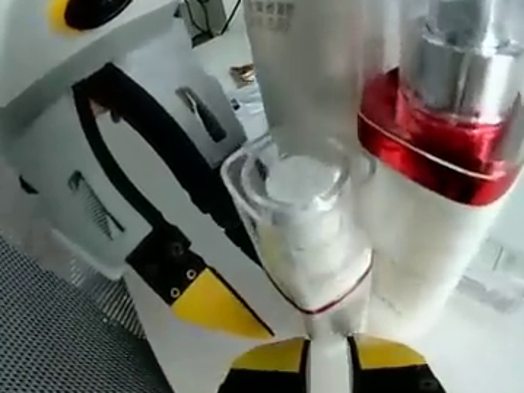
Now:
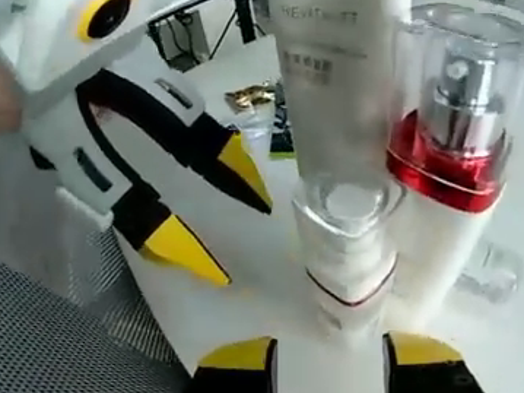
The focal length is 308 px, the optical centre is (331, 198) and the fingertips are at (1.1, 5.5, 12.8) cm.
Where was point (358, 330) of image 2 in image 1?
[329, 344]
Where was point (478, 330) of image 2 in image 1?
[480, 343]
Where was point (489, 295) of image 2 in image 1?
[497, 304]
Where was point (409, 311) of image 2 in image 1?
[398, 321]
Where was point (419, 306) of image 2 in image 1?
[412, 314]
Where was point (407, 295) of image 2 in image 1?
[396, 303]
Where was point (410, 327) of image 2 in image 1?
[393, 336]
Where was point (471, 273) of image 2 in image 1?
[476, 277]
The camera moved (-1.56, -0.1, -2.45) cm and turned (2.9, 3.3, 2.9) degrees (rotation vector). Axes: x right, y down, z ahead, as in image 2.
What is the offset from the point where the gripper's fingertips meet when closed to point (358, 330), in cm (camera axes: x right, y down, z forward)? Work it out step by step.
Same point in image 1: (329, 344)
Lens distortion: significant, but it mostly cancels in the depth
Without the rotation = (329, 344) rotated by (-2.9, -3.3, -2.9) degrees = (319, 364)
Parallax in x = 319 - 358 = -39 px
Pixels from centre = 319 - 331 = -12 px
Depth = (focal length * move right - pixels from centre * move ahead) / parallax = (308 * (-1.56) - (-12) * (-2.45)) / (-39) = (-480.48 - 29.4) / (-39) = -509.88 / (-39) = 13.1 cm
Right of the camera ~ 1.2 cm
Down from the camera ~ 6.0 cm
Offset = (right, down, depth) - fingertips = (1.2, 6.0, 13.1) - (1.1, 5.5, 12.8) = (0.1, 0.5, 0.3) cm
Between the fingers? yes
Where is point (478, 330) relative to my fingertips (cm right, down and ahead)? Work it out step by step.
Same point in image 1: (480, 343)
Lens distortion: significant, but it mostly cancels in the depth
Without the rotation = (480, 343) rotated by (-2.9, -3.3, -2.9) degrees = (469, 351)
Parallax in y = 351 - 330 = 21 px
Pixels from centre = 351 - 198 = 153 px
Depth = (focal length * move down - pixels from centre * move ahead) / parallax = (308 * (-0.1) - 153 * (-2.45)) / 21 = (-30.8 - (-374.85)) / 21 = 344.05 / 21 = 16.4 cm
Right of the camera ~ 9.2 cm
Down from the camera ~ 8.3 cm
Offset = (right, down, depth) - fingertips = (9.2, 8.3, 16.4) - (1.1, 5.5, 12.8) = (8.1, 2.8, 3.6) cm
Between the fingers? no
